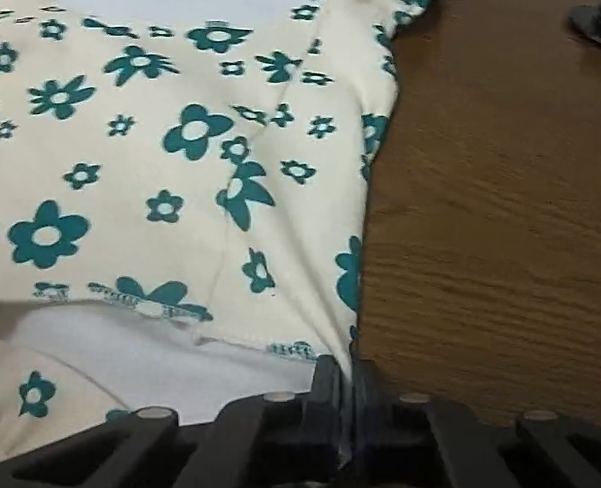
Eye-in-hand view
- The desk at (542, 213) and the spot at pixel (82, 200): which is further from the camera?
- the desk at (542, 213)
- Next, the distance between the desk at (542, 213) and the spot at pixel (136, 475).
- 0.204 meters
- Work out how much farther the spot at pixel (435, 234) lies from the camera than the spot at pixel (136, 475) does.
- 0.142 meters
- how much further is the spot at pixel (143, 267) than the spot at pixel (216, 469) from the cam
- 0.094 meters
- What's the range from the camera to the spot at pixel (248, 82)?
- 0.245 meters
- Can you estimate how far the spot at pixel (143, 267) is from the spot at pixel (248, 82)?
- 0.114 meters
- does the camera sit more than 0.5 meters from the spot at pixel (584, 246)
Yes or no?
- no
